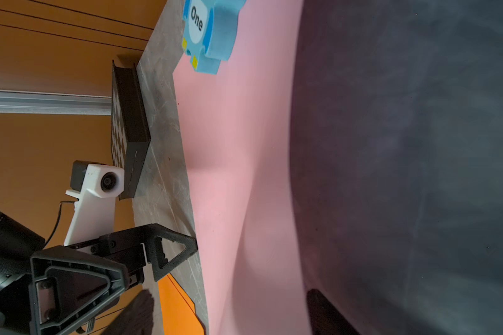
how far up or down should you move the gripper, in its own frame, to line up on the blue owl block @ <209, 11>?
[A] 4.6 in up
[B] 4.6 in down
[A] 4.6 in up
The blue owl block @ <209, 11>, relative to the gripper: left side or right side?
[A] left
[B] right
[A] left
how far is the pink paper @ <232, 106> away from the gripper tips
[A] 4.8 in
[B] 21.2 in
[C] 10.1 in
[A] 4.8 in
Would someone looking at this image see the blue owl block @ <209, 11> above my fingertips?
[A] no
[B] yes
[B] yes
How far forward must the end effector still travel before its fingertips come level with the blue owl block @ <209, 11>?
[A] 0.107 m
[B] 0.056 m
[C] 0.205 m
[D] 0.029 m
[A] 0.107 m
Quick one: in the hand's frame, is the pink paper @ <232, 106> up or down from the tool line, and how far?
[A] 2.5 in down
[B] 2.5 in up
[B] 2.5 in up
